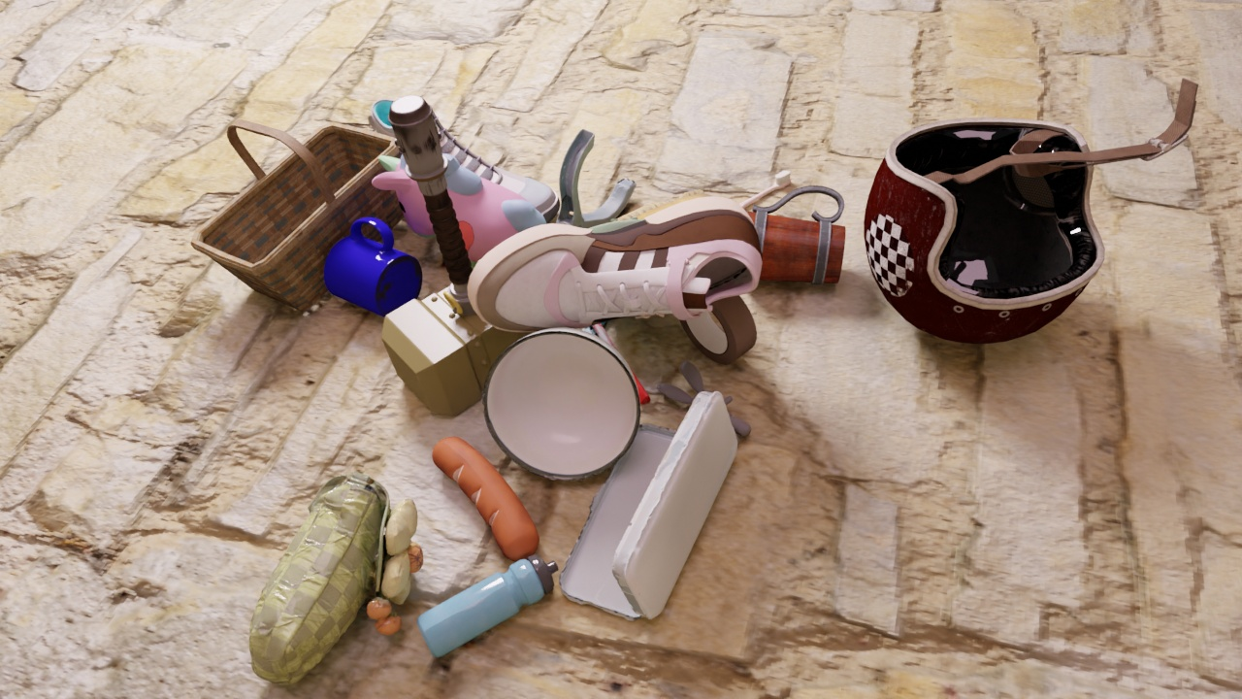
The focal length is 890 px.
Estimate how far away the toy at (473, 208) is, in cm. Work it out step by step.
Opposite edges: (380, 155), (516, 233)
True size ~ 18.6 cm
Size in pixels = sqrt((516 - 380)**2 + (233 - 155)**2) = 157 px
Depth = focal length * true size / size in pixels = 890 * 18.6 / 157 = 105.4 cm
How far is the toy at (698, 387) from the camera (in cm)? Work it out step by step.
Opposite edges: (679, 366), (744, 439)
True size ~ 10.1 cm
Size in pixels = sqrt((744 - 679)**2 + (439 - 366)**2) = 98 px
Depth = focal length * true size / size in pixels = 890 * 10.1 / 98 = 91.7 cm
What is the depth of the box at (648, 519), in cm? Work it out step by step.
Opposite edges: (706, 391), (602, 609)
True size ~ 22.0 cm
Size in pixels = sqrt((706 - 602)**2 + (609 - 391)**2) = 242 px
Depth = focal length * true size / size in pixels = 890 * 22.0 / 242 = 80.9 cm
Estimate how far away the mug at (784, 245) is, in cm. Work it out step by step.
Opposite edges: (798, 187), (798, 281)
True size ~ 10.9 cm
Size in pixels = 281 - 187 = 94 px
Depth = focal length * true size / size in pixels = 890 * 10.9 / 94 = 103.2 cm
